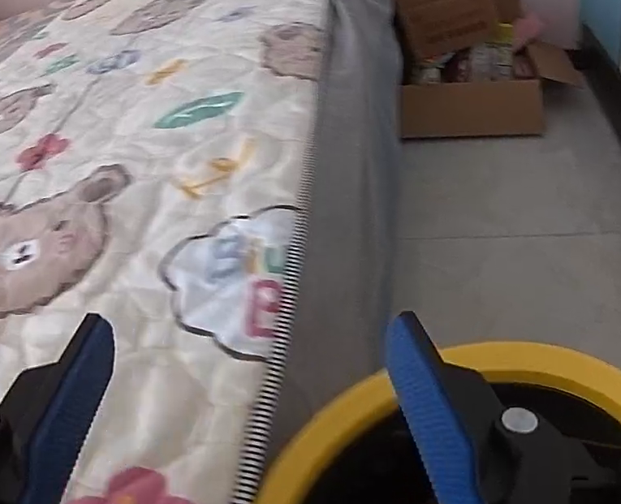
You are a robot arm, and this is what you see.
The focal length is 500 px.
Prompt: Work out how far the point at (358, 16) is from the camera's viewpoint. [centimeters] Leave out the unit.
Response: 77.9

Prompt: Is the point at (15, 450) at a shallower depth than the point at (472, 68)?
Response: Yep.

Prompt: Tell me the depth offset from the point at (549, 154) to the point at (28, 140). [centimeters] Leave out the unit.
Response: -60.9

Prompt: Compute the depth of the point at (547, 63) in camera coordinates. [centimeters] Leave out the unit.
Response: 133.3

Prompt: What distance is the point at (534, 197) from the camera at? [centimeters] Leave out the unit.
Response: 113.6

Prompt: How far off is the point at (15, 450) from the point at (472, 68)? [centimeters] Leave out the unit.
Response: 150.9

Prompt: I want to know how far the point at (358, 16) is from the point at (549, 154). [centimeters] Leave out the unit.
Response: 73.5

